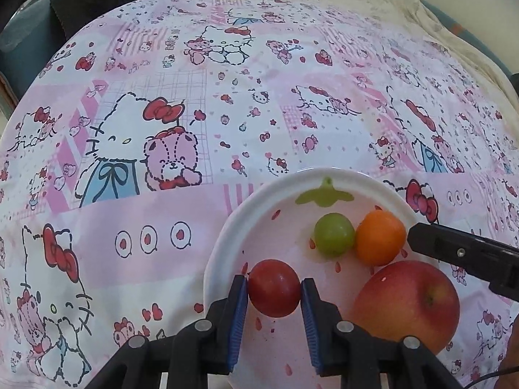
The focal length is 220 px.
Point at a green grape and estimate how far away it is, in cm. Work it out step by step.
Location: (334, 234)
Endpoints: (323, 215), (343, 254)
Apparent span = sqrt((343 - 323)^2 + (254 - 215)^2) = 44 px
Physical span: about 3.2 cm
Distance from the camera = focal length * physical span / apparent span = 220 * 3.2 / 44 = 16.0 cm
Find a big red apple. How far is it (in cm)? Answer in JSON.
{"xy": [406, 306], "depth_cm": 10.6}
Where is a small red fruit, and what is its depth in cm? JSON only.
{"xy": [274, 284], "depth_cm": 11.1}
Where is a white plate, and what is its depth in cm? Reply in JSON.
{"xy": [217, 256], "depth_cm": 13.3}
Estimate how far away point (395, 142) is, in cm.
19.9
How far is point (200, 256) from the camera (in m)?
0.140
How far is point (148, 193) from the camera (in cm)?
13.8
